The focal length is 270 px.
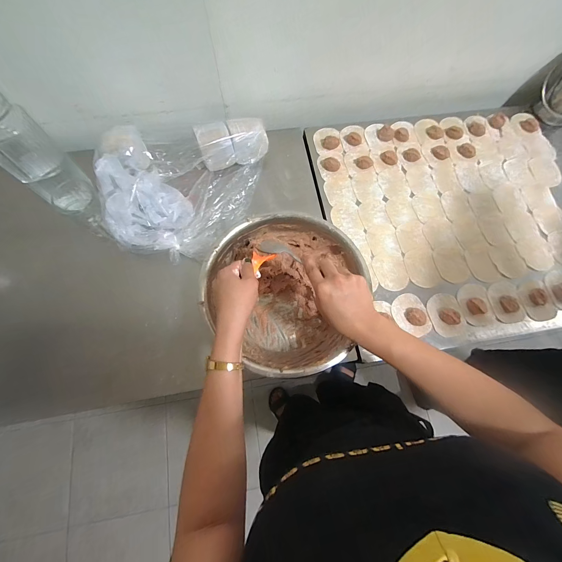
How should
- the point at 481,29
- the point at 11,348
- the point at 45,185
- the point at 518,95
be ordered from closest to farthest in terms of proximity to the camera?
the point at 45,185, the point at 481,29, the point at 518,95, the point at 11,348

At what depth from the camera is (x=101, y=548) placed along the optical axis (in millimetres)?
1126

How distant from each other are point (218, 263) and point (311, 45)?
579 millimetres

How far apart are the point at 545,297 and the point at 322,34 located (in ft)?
2.520

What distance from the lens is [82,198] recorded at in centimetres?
57.4

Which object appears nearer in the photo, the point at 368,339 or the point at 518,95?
the point at 368,339

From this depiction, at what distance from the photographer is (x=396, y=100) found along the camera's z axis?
2.343 ft

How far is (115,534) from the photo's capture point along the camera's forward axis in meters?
1.166

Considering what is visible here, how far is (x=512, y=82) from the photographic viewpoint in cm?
73.8

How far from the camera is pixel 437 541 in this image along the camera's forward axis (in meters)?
0.150

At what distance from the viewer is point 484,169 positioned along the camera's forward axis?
685 millimetres

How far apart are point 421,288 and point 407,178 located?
0.289m

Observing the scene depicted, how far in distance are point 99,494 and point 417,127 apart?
1.841 meters

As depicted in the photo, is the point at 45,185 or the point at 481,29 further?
the point at 481,29

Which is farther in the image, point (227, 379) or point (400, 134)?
point (400, 134)

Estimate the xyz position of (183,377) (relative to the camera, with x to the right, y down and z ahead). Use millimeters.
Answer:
(-189, 188, 519)

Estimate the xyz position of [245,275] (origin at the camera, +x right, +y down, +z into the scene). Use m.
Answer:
(-0.049, -0.008, 0.371)

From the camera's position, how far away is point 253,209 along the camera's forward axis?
62.8 centimetres

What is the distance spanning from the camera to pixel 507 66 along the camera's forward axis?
27.45 inches

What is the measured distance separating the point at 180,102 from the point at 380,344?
72.0cm

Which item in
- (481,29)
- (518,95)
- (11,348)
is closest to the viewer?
(481,29)

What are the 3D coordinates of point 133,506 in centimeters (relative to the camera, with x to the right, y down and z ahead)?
(-68.2, 104.2, 123.1)

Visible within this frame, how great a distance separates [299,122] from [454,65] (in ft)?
1.329
